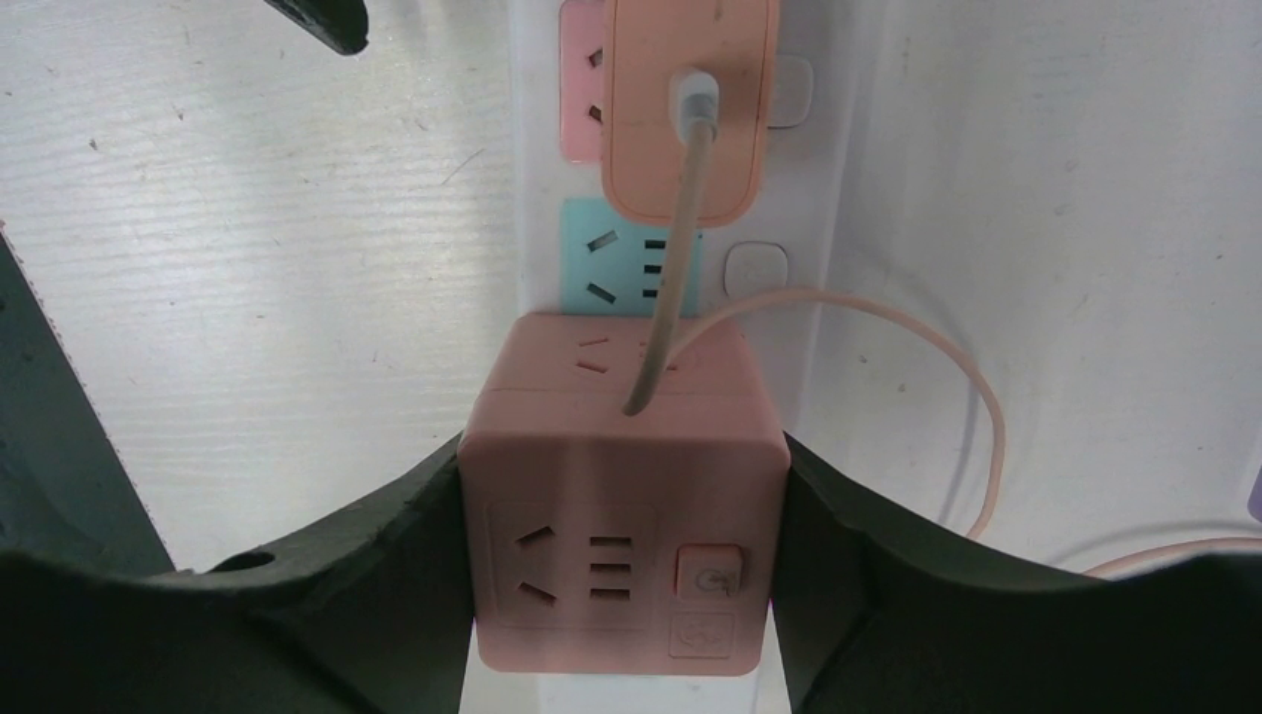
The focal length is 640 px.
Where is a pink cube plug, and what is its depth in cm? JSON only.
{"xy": [618, 493], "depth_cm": 10.9}
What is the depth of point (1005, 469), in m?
0.21
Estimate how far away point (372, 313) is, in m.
0.20
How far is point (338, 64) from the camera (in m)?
0.17
